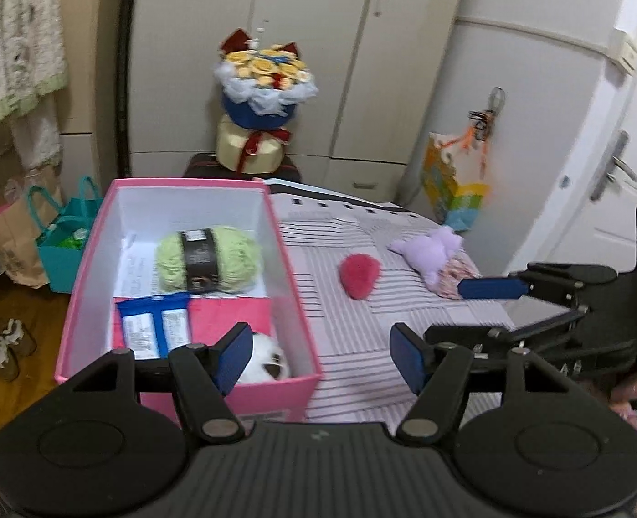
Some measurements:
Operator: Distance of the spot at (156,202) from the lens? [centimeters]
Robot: The depth is 40.8 cm.
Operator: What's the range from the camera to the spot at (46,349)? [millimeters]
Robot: That's 867 mm.
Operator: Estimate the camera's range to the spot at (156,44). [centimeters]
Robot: I'd say 76.0 cm.
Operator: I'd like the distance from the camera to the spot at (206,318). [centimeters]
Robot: The spot at (206,318) sits about 34.8 cm away.
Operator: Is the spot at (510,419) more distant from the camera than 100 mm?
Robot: no
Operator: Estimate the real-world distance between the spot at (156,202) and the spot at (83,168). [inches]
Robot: Around 37.5 in.
